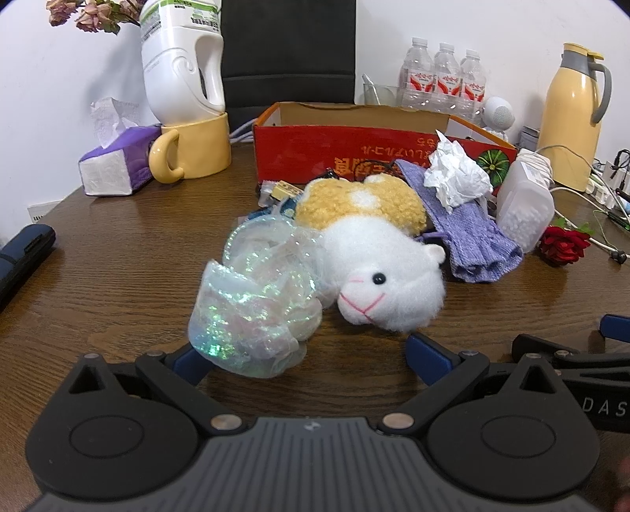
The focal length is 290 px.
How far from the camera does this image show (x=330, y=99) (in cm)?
47.7

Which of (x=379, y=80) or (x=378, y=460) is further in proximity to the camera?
(x=379, y=80)

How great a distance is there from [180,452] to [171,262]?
0.196 metres

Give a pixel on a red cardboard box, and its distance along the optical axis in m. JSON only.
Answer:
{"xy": [315, 150], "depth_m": 0.304}

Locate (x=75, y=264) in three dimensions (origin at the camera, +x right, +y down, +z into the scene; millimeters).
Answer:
(-228, 1, 214)

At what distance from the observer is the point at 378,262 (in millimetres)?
143

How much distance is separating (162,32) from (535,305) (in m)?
0.487

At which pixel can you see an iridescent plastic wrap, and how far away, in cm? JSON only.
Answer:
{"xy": [256, 303], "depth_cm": 11.3}

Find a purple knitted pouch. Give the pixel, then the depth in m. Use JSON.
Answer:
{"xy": [473, 236], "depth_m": 0.195}

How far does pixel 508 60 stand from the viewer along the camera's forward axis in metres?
0.457

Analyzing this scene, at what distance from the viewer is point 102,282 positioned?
19.6 cm

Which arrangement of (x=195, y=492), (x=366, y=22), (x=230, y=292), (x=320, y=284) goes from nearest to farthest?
(x=195, y=492), (x=230, y=292), (x=320, y=284), (x=366, y=22)

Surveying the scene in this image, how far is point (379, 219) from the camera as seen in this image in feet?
0.560

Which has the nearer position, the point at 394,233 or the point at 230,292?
the point at 230,292

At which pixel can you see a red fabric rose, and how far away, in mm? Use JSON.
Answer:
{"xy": [563, 244], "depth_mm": 195}

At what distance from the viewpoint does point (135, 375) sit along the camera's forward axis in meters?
0.079

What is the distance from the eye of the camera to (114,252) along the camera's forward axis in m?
0.229

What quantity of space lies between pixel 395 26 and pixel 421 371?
661 mm

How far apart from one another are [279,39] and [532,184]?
471 mm

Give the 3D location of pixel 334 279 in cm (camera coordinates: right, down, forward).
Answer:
(1.0, 0.7, 14.4)

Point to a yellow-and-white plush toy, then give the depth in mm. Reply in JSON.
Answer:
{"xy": [374, 252], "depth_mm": 148}

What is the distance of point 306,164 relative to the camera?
31.5 centimetres
